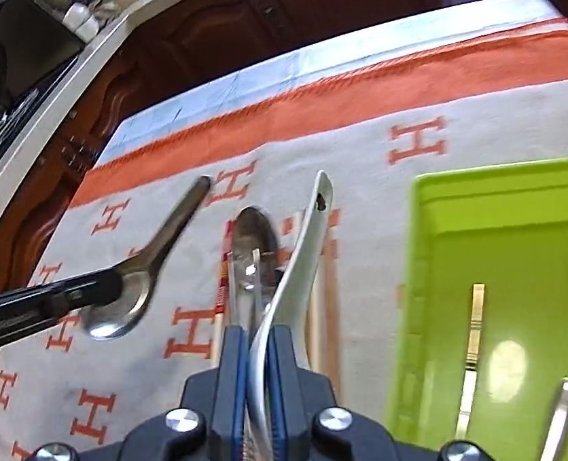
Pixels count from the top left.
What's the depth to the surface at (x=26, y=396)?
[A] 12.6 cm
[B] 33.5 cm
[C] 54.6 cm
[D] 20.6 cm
B
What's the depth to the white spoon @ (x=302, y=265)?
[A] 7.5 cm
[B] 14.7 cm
B
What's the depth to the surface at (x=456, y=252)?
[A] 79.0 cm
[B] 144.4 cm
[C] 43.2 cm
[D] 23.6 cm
D
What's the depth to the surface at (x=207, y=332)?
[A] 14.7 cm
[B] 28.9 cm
B
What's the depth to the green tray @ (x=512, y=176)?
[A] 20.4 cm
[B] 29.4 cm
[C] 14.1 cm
A
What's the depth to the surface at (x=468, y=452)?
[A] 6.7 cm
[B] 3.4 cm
A
